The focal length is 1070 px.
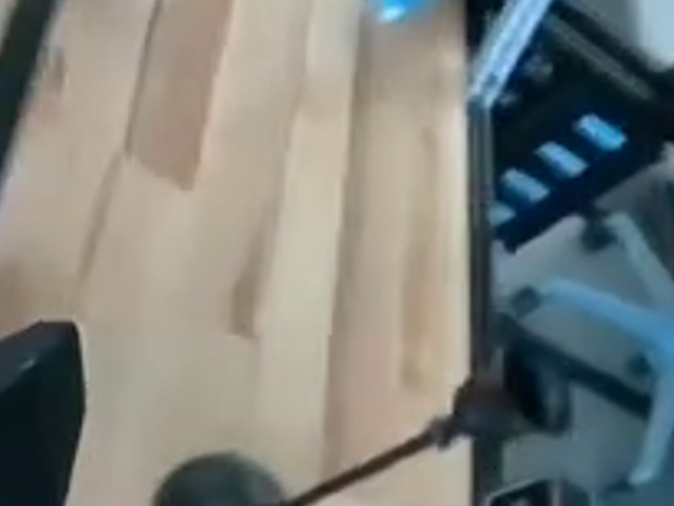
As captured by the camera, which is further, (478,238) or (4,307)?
(478,238)

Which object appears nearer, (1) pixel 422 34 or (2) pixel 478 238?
(2) pixel 478 238

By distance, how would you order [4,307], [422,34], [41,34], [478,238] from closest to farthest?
[41,34] < [4,307] < [478,238] < [422,34]

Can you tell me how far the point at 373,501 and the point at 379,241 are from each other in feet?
0.49

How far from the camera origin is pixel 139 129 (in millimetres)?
510

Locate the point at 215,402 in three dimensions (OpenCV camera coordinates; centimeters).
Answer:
(-5.2, 6.4, 46.3)

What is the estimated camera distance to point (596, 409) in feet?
7.11

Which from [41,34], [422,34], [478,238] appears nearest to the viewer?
[41,34]

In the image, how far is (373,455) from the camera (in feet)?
1.67

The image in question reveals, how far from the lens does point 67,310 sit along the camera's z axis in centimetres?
43.7

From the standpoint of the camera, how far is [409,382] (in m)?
0.55

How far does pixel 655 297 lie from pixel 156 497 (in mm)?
2020

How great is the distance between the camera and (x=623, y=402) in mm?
2243

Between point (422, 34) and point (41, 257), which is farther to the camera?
point (422, 34)

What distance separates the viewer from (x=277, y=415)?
1.584ft

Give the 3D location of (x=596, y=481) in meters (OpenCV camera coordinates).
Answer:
(0.500, 0.436, 2.052)

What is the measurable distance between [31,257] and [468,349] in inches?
10.06

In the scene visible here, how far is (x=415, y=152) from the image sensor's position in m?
0.65

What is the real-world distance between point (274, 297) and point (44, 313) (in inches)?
4.79

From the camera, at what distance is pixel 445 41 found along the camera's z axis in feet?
2.41

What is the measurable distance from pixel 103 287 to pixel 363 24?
0.978 feet

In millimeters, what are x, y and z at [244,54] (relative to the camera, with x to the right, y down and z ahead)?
(-50, -110, 585)
